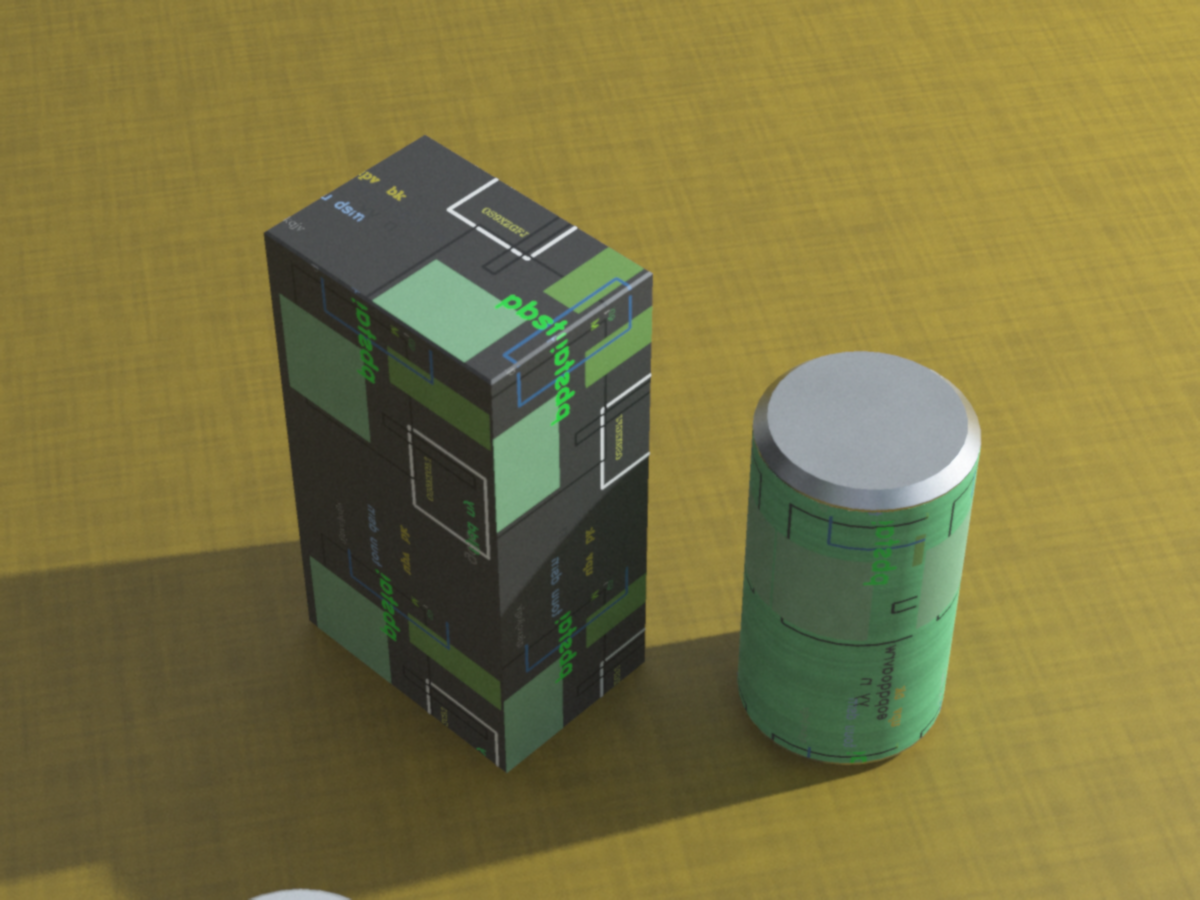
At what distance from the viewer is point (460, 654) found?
0.770m

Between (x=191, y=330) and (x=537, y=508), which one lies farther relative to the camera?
(x=191, y=330)

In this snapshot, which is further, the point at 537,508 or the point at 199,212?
the point at 199,212

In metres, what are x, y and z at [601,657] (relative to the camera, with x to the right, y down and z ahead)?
(0.000, 0.066, 0.798)

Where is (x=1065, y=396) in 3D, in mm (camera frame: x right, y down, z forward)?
(169, -19, 915)

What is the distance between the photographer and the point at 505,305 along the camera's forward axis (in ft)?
2.283

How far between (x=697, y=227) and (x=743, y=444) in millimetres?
122

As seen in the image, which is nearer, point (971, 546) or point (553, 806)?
point (553, 806)

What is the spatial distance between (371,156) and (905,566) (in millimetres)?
372

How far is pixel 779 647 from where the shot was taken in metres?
0.763

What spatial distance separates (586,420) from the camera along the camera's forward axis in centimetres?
72.0

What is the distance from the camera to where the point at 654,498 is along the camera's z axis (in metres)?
0.877

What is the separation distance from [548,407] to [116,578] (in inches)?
8.56

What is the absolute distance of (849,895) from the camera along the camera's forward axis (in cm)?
75.8

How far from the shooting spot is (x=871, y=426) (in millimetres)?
727

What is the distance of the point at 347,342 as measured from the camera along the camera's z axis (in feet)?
2.356

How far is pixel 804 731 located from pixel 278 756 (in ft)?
0.543

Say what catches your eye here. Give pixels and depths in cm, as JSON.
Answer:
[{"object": "can", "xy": [854, 554], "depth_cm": 72.2}]
